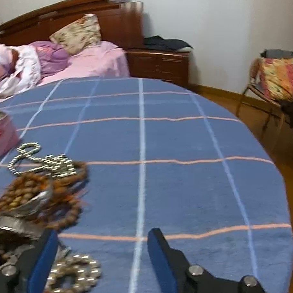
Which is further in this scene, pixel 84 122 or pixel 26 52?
pixel 26 52

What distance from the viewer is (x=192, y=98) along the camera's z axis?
340 millimetres

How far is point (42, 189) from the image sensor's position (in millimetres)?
154

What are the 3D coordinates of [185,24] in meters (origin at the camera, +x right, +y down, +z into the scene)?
(0.451, -1.205, 1.662)

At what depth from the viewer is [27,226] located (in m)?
0.119

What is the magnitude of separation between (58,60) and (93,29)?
2.110 ft

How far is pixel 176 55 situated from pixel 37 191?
162.1cm

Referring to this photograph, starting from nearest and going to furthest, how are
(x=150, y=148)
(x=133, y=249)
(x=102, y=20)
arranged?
(x=133, y=249), (x=150, y=148), (x=102, y=20)

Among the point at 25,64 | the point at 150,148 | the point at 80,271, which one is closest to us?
the point at 80,271

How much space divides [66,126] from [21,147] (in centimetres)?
7.3

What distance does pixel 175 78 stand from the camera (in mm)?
1628

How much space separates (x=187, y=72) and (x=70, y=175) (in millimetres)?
1596

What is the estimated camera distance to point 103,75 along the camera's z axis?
1.233 metres

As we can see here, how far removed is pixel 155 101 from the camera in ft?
1.076

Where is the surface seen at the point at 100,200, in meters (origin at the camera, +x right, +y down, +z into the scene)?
(-0.041, 0.049, 0.170)

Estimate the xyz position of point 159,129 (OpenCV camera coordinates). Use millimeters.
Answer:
(18, -22, 260)

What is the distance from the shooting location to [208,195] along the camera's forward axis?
17.3 cm

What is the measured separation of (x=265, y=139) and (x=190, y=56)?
1.061 m

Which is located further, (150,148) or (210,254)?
(150,148)

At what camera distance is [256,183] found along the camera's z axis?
18.4 centimetres

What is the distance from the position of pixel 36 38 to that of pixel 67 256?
232.8 centimetres

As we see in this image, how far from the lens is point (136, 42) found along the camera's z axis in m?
1.631

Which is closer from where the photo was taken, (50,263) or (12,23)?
(50,263)
